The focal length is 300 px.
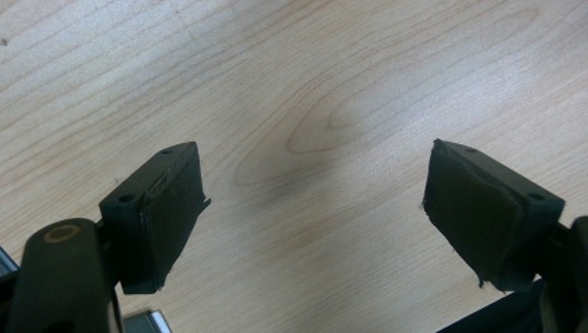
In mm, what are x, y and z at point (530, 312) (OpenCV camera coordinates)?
(130, 81, 165)

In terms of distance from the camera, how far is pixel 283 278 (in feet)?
0.51

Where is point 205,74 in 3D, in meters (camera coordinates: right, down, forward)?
(-0.039, -0.041, 0.134)

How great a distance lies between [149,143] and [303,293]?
10.8 cm

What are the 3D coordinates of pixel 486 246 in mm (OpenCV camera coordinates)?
(48, 20, 75)

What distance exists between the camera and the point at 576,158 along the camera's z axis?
148 millimetres

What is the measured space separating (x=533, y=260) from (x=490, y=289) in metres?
0.12

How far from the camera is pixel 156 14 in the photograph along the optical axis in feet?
0.42

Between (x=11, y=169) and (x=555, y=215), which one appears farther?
(x=11, y=169)

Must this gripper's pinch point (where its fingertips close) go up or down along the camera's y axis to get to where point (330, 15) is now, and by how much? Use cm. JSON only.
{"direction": "up", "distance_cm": 6.1}

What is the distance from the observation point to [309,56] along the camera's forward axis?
0.13 m

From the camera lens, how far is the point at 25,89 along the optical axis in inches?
5.24

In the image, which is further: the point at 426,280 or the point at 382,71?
the point at 426,280

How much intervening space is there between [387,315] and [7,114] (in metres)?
0.21

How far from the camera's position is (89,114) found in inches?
5.36

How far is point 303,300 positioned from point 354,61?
122 millimetres

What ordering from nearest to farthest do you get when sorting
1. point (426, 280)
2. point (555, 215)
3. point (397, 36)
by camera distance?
point (555, 215) → point (397, 36) → point (426, 280)

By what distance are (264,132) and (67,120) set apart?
90 millimetres

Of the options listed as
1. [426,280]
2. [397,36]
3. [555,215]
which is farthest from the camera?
[426,280]

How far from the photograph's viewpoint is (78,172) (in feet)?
0.46

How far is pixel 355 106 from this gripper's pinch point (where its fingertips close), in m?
0.05

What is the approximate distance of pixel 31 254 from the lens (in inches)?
2.48

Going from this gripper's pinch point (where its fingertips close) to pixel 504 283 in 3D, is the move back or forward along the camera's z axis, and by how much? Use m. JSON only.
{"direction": "back", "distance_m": 0.035}

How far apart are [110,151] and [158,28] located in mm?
61

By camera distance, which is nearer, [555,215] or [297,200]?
[555,215]

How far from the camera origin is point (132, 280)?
7.5 centimetres

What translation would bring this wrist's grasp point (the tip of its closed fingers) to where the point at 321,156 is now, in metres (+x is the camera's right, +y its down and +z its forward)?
(0.008, 0.000, 0.036)
